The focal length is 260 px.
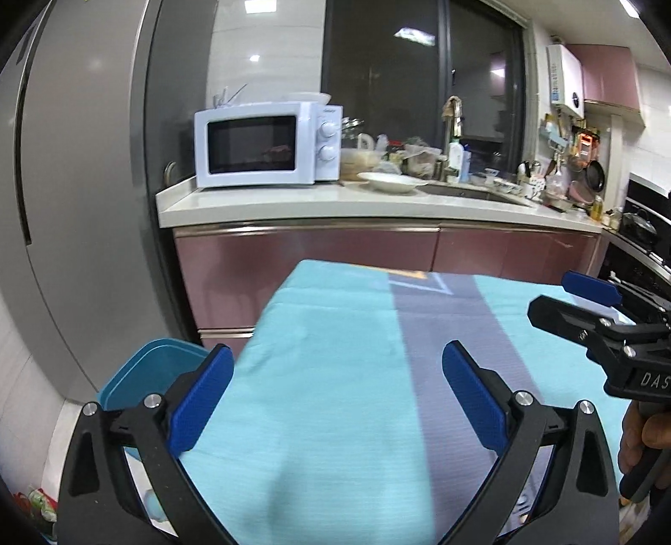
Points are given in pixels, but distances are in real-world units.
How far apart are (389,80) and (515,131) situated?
1.076 meters

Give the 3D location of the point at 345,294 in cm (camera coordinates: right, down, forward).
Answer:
(1.5, 3.4, 40.6)

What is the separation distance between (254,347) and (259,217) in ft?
1.239

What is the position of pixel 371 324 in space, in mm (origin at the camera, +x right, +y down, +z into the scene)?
(48, 70, 345)

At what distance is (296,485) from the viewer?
0.155 meters

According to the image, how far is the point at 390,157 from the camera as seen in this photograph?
1.144 metres

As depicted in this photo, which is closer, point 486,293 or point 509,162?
point 486,293

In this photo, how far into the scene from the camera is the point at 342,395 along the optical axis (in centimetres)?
24.4

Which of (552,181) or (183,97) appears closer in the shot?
(183,97)

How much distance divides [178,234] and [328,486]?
2.043ft

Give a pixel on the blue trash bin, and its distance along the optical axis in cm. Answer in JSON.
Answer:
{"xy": [156, 361], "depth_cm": 34.3}

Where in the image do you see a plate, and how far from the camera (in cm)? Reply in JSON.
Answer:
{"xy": [391, 182], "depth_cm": 72.8}

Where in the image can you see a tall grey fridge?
(80,209)

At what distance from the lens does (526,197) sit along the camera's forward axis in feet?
4.188

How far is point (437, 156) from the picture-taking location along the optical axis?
1.084 metres

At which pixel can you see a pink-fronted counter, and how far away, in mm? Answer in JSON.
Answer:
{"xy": [334, 209], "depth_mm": 620}

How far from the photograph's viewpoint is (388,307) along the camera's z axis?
15.01 inches

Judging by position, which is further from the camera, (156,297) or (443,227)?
(443,227)

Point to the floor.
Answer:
(65, 438)

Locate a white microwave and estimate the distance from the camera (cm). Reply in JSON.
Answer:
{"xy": [254, 144], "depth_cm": 66.6}

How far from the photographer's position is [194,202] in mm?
593

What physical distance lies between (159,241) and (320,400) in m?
0.575

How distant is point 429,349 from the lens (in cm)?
30.5
